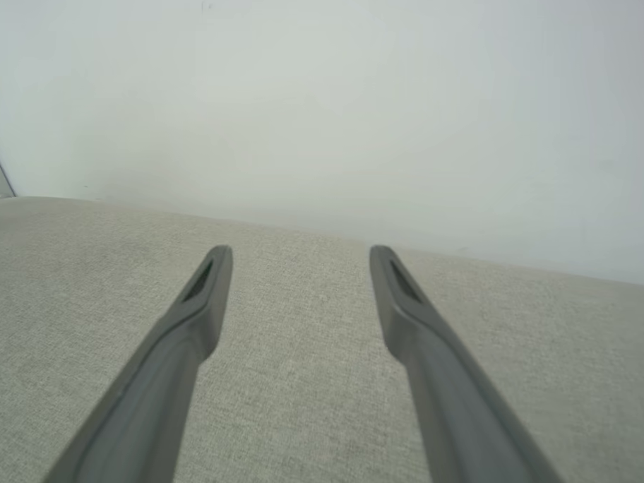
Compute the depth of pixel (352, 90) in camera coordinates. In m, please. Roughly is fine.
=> 0.48 meters from the camera.
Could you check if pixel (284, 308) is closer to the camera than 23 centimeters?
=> no
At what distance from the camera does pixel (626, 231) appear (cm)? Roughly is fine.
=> The depth is 48 centimeters.
